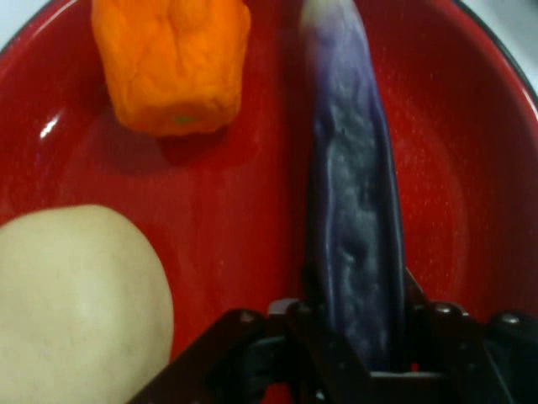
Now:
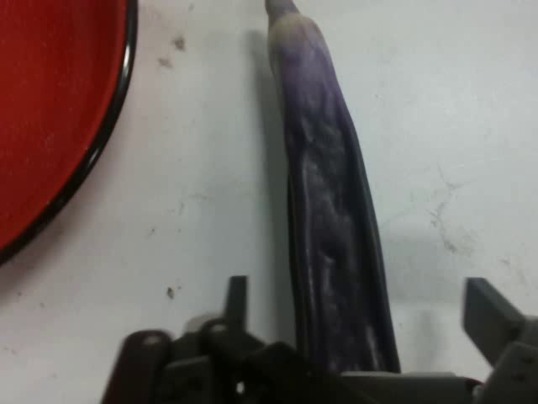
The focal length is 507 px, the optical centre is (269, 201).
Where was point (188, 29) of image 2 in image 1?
out of view
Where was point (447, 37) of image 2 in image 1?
out of view
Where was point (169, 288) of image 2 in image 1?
out of view
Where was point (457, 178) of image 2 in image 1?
out of view
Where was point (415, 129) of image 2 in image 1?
out of view
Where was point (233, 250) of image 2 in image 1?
out of view
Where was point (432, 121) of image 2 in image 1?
out of view
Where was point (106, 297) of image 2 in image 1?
out of view
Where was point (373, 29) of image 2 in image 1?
out of view
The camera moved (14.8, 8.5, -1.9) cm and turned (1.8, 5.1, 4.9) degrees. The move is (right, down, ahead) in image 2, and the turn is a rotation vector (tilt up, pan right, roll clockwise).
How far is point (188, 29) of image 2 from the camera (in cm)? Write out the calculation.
Same point in image 1: out of view, so can't triangulate
Depth by eye ≈ 24.6 cm
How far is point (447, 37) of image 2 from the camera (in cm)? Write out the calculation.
Same point in image 1: out of view, so can't triangulate
Depth by eye ≈ 24.2 cm
